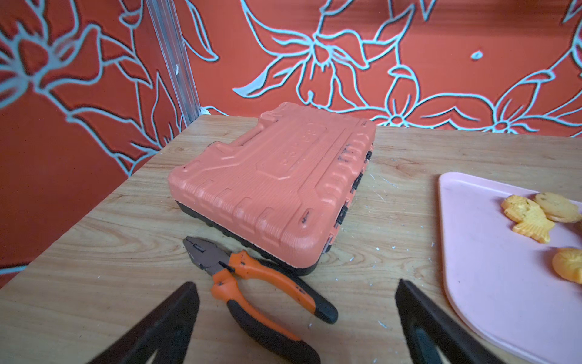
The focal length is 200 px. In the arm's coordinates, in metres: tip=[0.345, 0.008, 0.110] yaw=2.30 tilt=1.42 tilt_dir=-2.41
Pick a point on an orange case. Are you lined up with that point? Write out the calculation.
Orange case: at (269, 187)
Spot straight below the gripper: (294, 355)
Error right in the image ≈ -0.025 m
Error up in the image ≈ 0.119 m
Image right, in the arm's axes = (cos(yaw), sin(yaw)) = (cos(2.30), sin(2.30)) = (-0.666, 0.746)
Image up, in the arm's axes = (-sin(yaw), cos(yaw)) = (-0.746, -0.666)
Move = error right · image right + error up · image up = -0.025 · (-0.666, 0.746) + 0.119 · (-0.746, -0.666) = (-0.072, -0.098) m
Goal = tip + move = (0.345, 0.008) + (-0.072, -0.098) = (0.273, -0.090) m
Distance to move = √((-0.072)² + (-0.098)²) = 0.122 m
Lined up (within 0.02 m)? 0.122 ≥ 0.02, so no
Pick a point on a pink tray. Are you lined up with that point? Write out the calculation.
Pink tray: at (520, 306)
Spot straight below the gripper: (294, 355)
Error right in the image ≈ 0.200 m
Error up in the image ≈ 0.035 m
Image right, in the arm's axes = (cos(yaw), sin(yaw)) = (cos(2.30), sin(2.30)) = (-0.666, 0.746)
Image up, in the arm's axes = (-sin(yaw), cos(yaw)) = (-0.746, -0.666)
Move = error right · image right + error up · image up = 0.200 · (-0.666, 0.746) + 0.035 · (-0.746, -0.666) = (-0.159, 0.126) m
Goal = tip + move = (0.345, 0.008) + (-0.159, 0.126) = (0.186, 0.134) m
Distance to move = √((-0.159)² + 0.126²) = 0.203 m
Lined up (within 0.02 m)? 0.203 ≥ 0.02, so no
